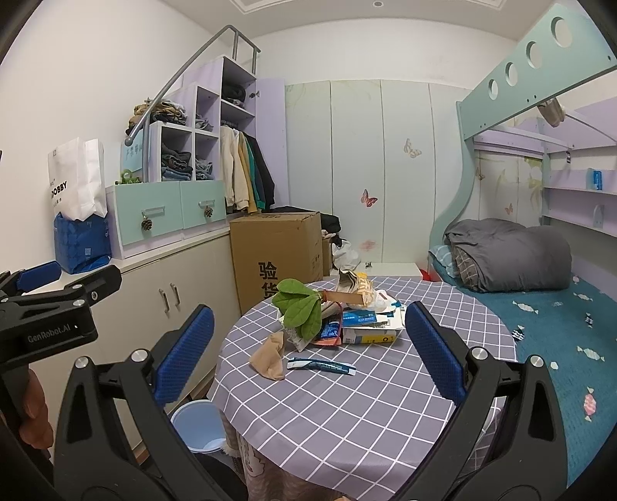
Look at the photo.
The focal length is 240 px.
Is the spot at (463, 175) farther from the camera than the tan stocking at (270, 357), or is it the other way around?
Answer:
The more distant is the spot at (463, 175).
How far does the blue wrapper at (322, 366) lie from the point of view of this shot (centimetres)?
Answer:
It's roughly 32.0 cm from the lens.
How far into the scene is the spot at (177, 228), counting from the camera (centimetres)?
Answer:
That's 101.7 cm.
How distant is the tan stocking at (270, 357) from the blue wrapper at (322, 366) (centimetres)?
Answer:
roughly 7.9 cm
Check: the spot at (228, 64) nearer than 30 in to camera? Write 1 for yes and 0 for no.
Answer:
0
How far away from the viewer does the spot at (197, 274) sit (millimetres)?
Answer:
Around 1036 mm.
